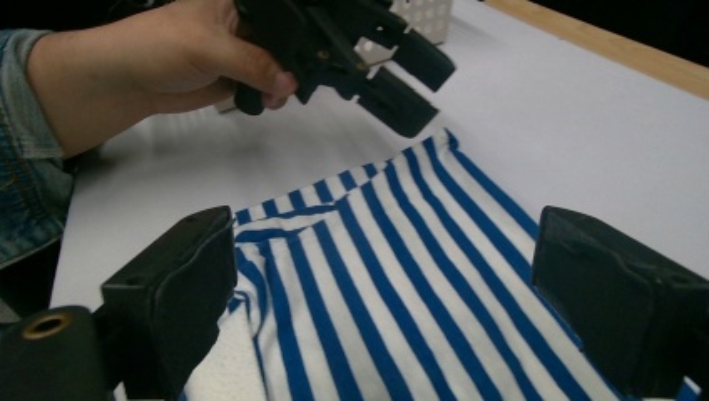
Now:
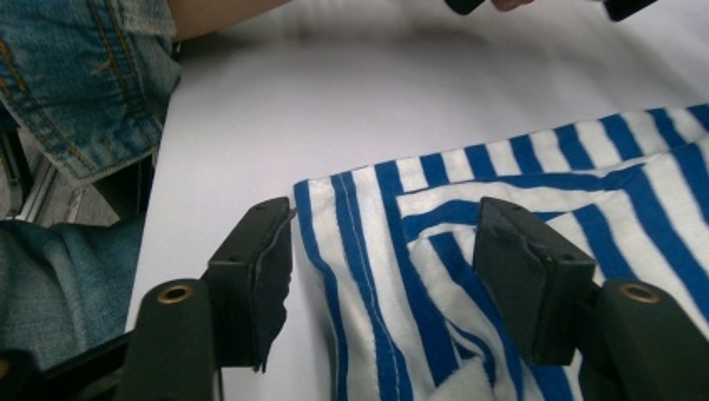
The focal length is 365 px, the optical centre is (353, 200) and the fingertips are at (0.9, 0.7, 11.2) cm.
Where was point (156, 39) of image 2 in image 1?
[48, 160]
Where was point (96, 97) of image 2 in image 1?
[2, 207]
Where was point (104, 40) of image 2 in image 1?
[9, 167]
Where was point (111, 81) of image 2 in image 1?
[14, 193]
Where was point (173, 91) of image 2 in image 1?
[70, 197]
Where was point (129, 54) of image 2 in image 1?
[28, 173]
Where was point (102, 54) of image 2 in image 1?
[7, 176]
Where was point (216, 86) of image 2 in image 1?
[104, 190]
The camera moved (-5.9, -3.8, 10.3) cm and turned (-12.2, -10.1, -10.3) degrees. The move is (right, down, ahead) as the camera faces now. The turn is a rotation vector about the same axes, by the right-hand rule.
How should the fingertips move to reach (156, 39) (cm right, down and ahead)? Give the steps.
Same point in image 1: (48, 160)
Lens distortion: small
Corrected for the turn = (48, 160) rotated by (12.2, 10.1, 10.3) degrees = (148, 42)
Shift in x = 148 - 156 = -8 px, too small to triangulate
Estimated depth ≈ 17.8 cm
Right of the camera ≈ -9.7 cm
Down from the camera ≈ -8.0 cm
From the fingertips = (right, down, depth) - fingertips = (-9.7, -8.0, 17.8) - (0.9, 0.7, 11.2) = (-10.6, -8.7, 6.6) cm
Between the fingers? no
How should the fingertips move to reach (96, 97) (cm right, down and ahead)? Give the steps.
Same point in image 1: (2, 207)
Lens distortion: small, but the point shifts too little to triangulate reliably
Estimated depth ≈ 17.5 cm
Right of the camera ≈ -12.5 cm
Down from the camera ≈ -5.0 cm
From the fingertips = (right, down, depth) - fingertips = (-12.5, -5.0, 17.5) - (0.9, 0.7, 11.2) = (-13.4, -5.7, 6.3) cm
Between the fingers? no
